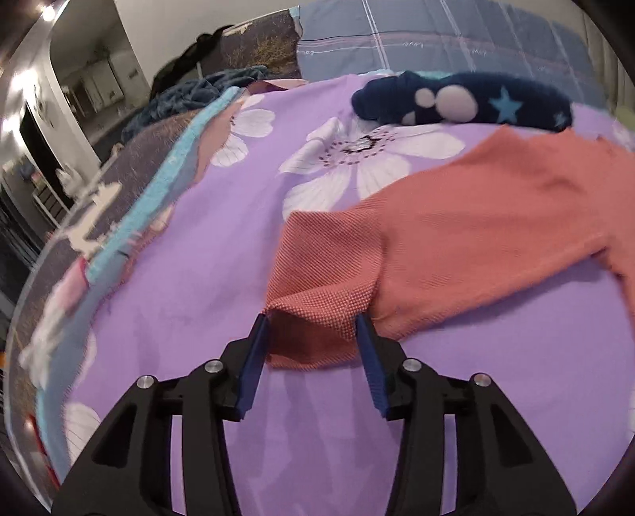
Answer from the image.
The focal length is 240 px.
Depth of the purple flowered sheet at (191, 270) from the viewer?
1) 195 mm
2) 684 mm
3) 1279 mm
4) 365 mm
1
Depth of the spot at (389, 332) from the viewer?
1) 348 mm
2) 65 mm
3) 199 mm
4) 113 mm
4
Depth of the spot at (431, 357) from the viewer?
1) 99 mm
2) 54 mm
1
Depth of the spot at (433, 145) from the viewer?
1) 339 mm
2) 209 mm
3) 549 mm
2
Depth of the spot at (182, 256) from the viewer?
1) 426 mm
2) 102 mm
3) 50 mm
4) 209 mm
4
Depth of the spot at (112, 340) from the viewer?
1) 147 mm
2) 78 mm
1
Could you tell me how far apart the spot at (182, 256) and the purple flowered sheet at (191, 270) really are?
25 mm.
